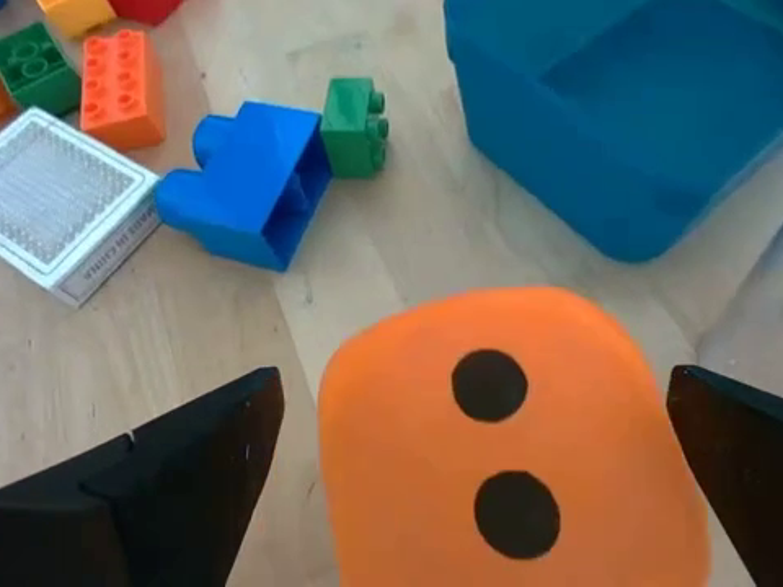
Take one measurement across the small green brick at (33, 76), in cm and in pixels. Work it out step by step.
Physical size: about 3.2 cm
Opposite edges: (7, 89), (66, 60)
Size in the image = sqrt((66 - 7)^2 + (89 - 60)^2) = 66 px
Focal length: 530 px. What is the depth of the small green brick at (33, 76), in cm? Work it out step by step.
Depth = focal length * physical size / size in the image = 530 * 3.2 / 66 = 25.7 cm
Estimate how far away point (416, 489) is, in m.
0.107
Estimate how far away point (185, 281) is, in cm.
23.0
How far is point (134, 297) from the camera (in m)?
0.228
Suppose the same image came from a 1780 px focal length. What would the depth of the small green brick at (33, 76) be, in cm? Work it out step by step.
Depth = focal length * physical size / size in the image = 1780 * 3.2 / 66 = 86.3 cm
